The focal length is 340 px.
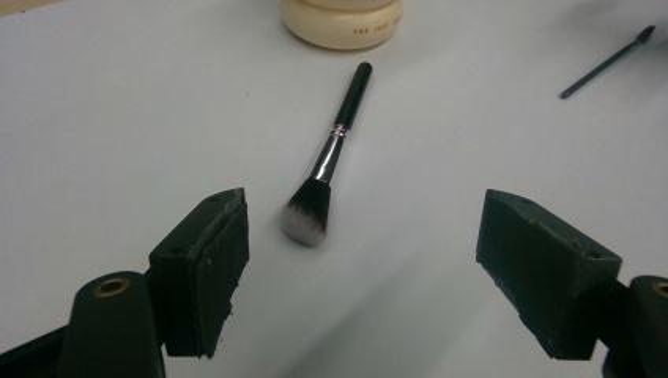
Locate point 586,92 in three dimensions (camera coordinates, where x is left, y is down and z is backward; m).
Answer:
(-0.202, -0.078, -0.271)

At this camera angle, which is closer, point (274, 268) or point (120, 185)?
point (274, 268)

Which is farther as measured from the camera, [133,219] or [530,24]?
[530,24]

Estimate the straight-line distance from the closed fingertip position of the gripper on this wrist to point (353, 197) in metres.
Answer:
0.080

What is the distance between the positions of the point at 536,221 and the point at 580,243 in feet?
0.033

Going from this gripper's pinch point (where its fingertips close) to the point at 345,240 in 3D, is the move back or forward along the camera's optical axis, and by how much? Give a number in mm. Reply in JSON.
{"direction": "forward", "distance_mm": 64}

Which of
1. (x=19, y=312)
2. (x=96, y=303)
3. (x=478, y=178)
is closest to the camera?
(x=96, y=303)

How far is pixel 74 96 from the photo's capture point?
0.739 feet

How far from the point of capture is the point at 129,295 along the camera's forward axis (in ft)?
0.204

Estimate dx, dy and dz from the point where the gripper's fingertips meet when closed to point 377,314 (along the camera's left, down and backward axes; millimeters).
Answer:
(-10, 50, -43)

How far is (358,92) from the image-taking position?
237mm

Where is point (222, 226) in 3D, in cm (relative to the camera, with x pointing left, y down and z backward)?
(2.7, 0.9, -8.2)

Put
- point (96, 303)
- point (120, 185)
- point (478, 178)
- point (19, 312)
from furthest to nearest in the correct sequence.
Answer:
point (478, 178) > point (120, 185) > point (19, 312) > point (96, 303)

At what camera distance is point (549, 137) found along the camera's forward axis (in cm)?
23.6

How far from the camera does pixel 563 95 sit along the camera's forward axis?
0.264 m

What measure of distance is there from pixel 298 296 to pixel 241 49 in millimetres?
203

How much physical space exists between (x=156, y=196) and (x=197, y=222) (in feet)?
0.407

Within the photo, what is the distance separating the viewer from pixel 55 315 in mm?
145

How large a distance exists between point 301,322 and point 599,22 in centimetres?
40.7

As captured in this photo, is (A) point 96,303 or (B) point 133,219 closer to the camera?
(A) point 96,303

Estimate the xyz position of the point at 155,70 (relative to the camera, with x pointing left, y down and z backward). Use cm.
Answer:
(13.1, -8.7, -24.8)

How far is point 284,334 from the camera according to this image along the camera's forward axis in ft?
0.486

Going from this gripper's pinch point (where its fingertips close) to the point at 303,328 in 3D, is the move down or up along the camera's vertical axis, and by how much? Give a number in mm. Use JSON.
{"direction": "down", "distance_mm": 54}

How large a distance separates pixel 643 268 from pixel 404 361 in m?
0.143

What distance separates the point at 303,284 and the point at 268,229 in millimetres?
35

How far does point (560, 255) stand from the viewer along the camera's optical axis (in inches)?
2.81

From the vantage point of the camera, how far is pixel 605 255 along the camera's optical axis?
0.219 feet
